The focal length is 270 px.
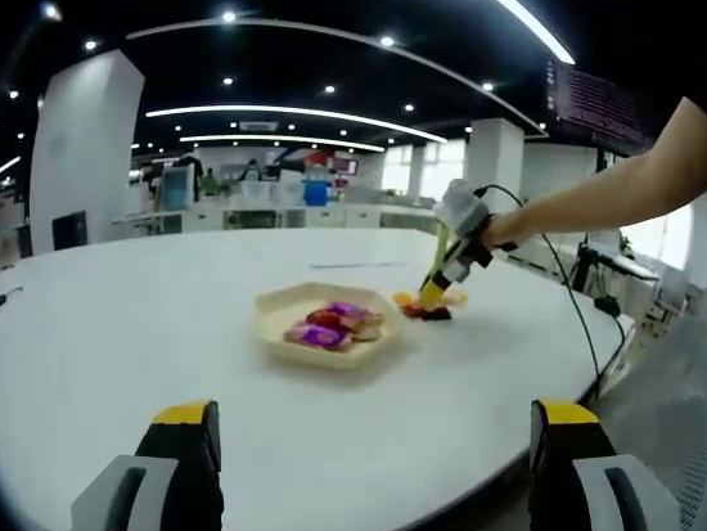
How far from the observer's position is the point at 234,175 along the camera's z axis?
5.41 metres

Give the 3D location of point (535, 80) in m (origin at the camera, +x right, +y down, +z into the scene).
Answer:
(2.151, -2.364, 2.189)

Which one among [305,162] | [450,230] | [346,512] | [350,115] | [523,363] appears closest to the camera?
[346,512]

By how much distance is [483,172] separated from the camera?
3.73 m

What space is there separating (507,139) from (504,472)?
14.664 feet

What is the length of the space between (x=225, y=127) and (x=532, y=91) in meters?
5.96

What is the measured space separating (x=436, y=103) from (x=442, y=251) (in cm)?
453.2

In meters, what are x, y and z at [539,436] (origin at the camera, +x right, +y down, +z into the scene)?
(0.066, 0.060, 0.065)

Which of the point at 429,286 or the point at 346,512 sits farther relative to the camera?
the point at 429,286

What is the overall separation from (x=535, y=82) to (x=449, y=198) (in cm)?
359.3

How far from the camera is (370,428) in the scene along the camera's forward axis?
206 mm

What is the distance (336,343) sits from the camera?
0.31 metres

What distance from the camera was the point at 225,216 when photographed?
231.2 centimetres

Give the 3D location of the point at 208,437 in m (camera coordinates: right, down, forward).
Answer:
(-0.056, 0.062, 0.076)

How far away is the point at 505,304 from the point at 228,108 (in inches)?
210.02

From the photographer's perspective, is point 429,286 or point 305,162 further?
point 305,162

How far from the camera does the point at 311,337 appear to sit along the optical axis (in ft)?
1.04

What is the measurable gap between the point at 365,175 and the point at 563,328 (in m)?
5.57

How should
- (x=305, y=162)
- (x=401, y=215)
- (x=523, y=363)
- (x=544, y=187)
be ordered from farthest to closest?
(x=305, y=162)
(x=544, y=187)
(x=401, y=215)
(x=523, y=363)

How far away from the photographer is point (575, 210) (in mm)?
281

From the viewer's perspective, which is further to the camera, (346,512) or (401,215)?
(401,215)

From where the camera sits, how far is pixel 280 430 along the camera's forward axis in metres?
0.20

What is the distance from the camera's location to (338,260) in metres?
0.74
